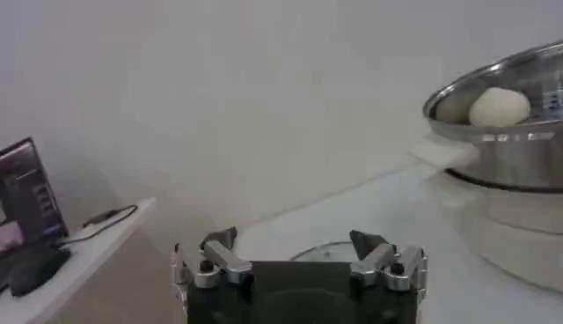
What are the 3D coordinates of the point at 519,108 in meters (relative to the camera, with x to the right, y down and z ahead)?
(0.338, -0.075, 0.406)

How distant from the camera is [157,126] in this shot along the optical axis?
2.449ft

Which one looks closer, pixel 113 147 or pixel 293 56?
pixel 293 56

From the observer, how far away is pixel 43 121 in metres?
0.764

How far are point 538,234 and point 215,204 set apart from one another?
689 millimetres

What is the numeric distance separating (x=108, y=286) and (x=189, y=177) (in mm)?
535

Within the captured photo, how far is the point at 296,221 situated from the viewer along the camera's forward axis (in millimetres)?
738

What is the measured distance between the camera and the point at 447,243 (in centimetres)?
46.7

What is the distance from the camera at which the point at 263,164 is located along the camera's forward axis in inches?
30.12

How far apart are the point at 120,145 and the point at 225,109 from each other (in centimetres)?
31.1

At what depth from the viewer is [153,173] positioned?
2.614ft

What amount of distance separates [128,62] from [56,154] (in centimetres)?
35.3

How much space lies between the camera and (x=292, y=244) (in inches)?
26.03

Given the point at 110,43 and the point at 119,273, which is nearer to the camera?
the point at 110,43

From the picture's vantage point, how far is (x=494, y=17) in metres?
0.602

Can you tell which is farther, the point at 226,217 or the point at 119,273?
the point at 119,273

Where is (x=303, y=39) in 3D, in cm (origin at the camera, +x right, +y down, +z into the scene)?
(5.4, -27.5, 64.8)
